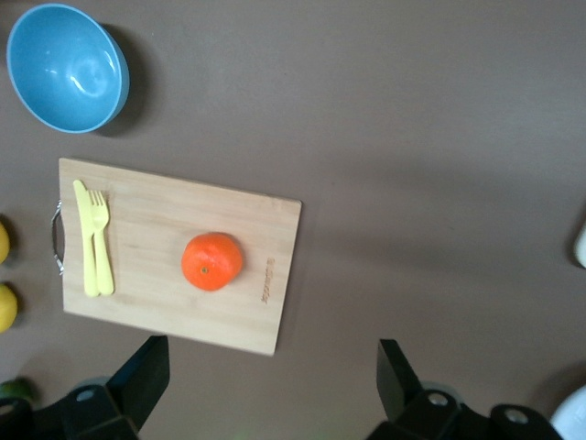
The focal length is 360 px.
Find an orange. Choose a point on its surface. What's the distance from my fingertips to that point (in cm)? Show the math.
Where the fingertips would meet: pixel (273, 358), depth ≈ 16.4 cm
Orange: pixel (211, 261), depth ≈ 43.5 cm
Forward = object depth − fingertip depth = 43.5 − 16.4 = 27.1 cm
Right of the fingertips ≈ -9.2 cm
Down from the fingertips ≈ -1.6 cm
Straight-line distance = √(forward² + right² + down²) = √(27.1² + (-9.2)² + (-1.6)²) = 28.7 cm
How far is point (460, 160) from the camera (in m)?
0.443
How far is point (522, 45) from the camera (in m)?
0.401
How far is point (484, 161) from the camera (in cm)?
44.1
